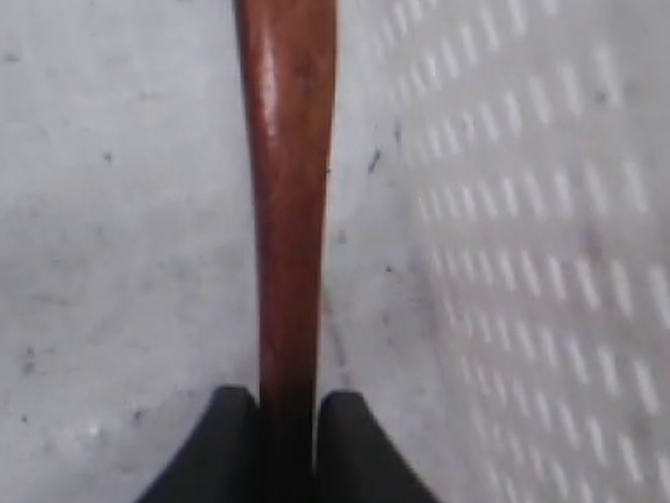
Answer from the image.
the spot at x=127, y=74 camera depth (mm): 153
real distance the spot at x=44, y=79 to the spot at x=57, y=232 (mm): 27
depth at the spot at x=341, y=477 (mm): 92
